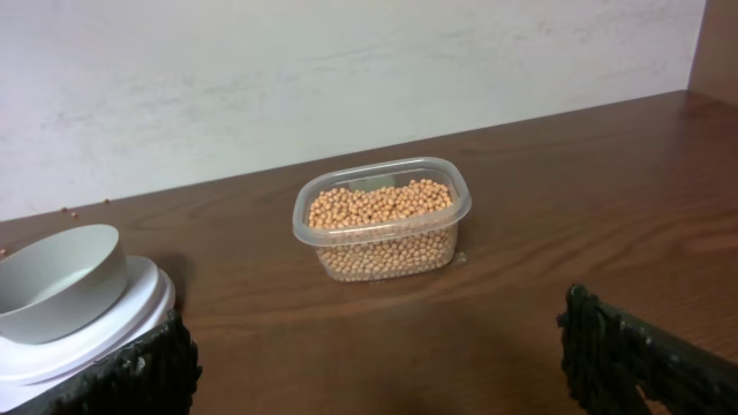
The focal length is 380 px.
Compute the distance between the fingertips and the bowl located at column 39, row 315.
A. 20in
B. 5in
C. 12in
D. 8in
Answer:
C
